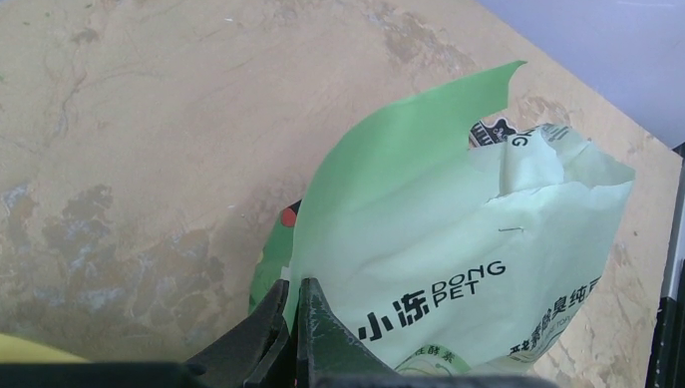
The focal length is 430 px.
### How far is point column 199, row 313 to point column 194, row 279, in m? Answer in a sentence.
The distance separating point column 199, row 313 and point column 194, row 279 is roughly 0.03 meters.

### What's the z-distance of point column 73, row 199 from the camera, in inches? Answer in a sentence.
Point column 73, row 199 has a depth from the camera of 12 inches.

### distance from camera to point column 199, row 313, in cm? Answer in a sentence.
The z-distance from the camera to point column 199, row 313 is 31 centimeters.

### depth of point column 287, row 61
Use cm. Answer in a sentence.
Point column 287, row 61 appears at a camera distance of 45 centimeters.

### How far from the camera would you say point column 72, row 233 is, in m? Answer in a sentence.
The depth of point column 72, row 233 is 0.31 meters.

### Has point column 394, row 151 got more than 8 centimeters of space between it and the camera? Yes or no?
Yes.

